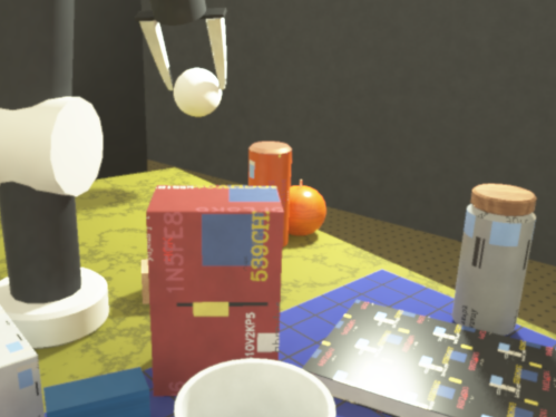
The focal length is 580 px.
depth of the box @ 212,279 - 42.9 centimeters
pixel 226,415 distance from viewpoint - 32.1 centimeters
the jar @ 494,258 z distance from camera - 53.2 centimeters
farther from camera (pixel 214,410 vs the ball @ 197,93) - the ball @ 197,93
